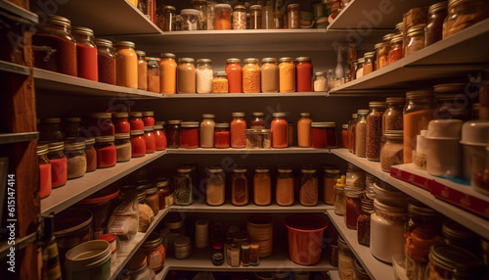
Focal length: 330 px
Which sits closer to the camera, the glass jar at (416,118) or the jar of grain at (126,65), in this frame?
glass jar

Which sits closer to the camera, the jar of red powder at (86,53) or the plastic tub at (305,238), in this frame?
jar of red powder

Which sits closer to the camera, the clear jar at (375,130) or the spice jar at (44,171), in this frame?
spice jar

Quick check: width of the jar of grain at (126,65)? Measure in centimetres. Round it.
7

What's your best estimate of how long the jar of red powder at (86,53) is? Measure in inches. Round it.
6

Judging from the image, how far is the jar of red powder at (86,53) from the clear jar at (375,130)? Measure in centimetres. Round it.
88

